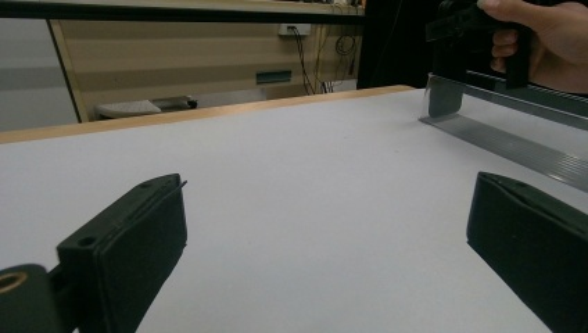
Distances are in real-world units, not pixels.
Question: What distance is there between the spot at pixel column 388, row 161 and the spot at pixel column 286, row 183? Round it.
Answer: 0.13 m

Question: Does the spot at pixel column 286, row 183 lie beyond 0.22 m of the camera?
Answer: Yes

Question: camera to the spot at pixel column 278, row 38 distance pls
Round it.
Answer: 1.52 m

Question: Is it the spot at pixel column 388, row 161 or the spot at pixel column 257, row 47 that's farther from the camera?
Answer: The spot at pixel column 257, row 47

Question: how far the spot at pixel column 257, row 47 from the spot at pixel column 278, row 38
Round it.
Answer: 0.12 m

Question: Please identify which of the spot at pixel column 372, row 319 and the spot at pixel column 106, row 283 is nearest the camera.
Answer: The spot at pixel column 106, row 283

